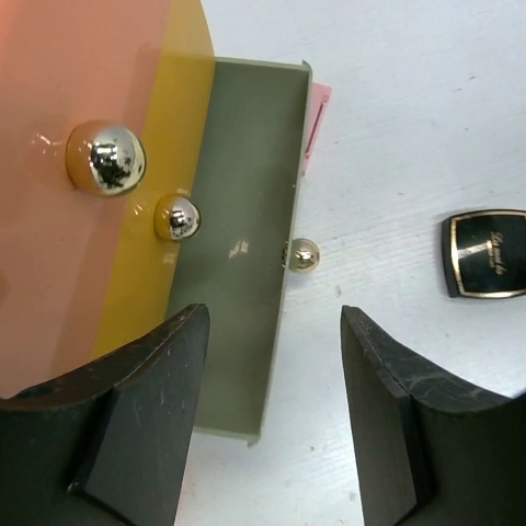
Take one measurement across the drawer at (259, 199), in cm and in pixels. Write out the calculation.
Physical size ≈ 21.3 cm
Endpoints: (213, 432), (286, 65)
Size in pixels = √((286 − 213)² + (432 − 65)²) = 374 px
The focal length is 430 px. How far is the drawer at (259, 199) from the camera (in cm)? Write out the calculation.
Depth = focal length × physical size ÷ size in pixels = 430 × 21.3 ÷ 374 = 24.5 cm
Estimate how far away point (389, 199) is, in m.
0.341
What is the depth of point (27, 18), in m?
0.101
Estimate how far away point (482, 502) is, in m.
0.047
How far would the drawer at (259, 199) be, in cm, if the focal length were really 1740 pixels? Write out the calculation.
Depth = focal length × physical size ÷ size in pixels = 1740 × 21.3 ÷ 374 = 99.1 cm
